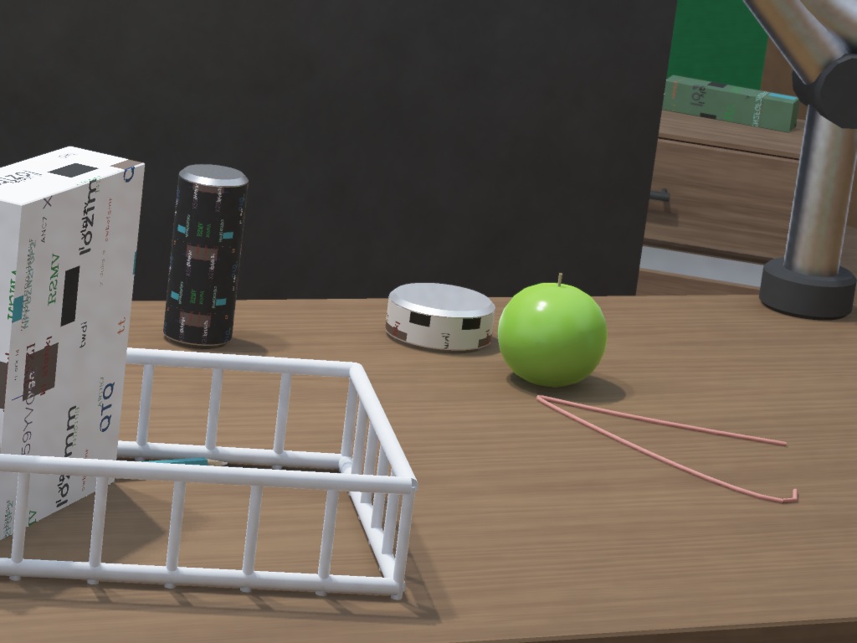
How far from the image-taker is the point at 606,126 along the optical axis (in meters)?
3.072

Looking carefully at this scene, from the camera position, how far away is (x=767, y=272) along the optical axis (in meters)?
2.722

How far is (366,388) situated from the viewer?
210.2 cm

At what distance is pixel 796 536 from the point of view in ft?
7.081

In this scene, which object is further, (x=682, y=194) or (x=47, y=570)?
(x=682, y=194)

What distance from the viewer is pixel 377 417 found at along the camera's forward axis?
6.715 feet

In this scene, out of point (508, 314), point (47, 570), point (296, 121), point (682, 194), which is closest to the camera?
point (47, 570)

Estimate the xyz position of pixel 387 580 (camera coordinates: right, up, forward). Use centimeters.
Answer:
(-2.5, -16.0, 195.0)

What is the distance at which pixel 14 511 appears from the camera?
197.8cm

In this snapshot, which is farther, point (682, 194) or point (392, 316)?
point (682, 194)

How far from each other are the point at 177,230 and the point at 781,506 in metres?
0.513

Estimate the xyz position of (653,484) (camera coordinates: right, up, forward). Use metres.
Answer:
(0.159, -0.115, 2.229)

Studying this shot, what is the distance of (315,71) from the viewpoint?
115.10 inches

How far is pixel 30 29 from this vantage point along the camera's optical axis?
2.794 meters

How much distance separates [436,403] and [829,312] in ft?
1.620

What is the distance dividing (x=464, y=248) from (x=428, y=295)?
54.4 cm

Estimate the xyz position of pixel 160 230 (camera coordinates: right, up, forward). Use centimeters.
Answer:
(-24.7, 8.4, 290.6)

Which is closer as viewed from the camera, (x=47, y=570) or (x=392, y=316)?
(x=47, y=570)

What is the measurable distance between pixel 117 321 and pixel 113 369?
0.109 feet

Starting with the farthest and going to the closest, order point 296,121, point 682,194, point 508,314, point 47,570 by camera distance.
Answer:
point 682,194 → point 296,121 → point 508,314 → point 47,570

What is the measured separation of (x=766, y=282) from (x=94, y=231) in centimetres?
88.5

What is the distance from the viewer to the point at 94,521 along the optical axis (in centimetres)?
190.7

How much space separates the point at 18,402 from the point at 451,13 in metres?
1.103
